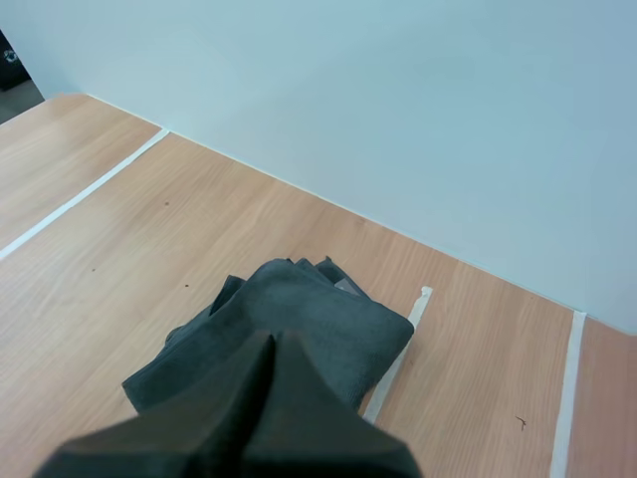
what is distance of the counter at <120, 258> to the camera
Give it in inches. Approx. 18 inches
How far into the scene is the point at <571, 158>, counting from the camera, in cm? Approx. 32 centimeters
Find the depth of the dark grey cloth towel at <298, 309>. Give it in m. Approx. 0.39 meters
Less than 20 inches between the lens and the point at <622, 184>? Yes
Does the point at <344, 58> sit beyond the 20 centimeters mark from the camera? Yes
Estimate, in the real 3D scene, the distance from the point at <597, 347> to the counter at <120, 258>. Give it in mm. Approx. 539 millimeters
